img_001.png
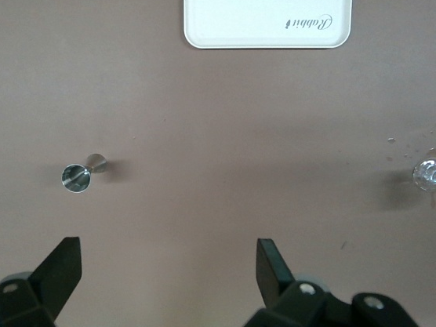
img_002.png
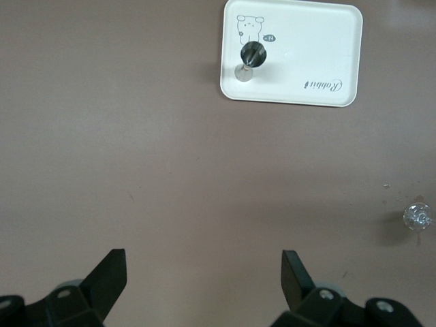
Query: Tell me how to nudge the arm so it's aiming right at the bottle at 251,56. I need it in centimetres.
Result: Right 6.6 centimetres; up 23.1 centimetres.
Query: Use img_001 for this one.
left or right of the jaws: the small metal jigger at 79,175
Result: Left.
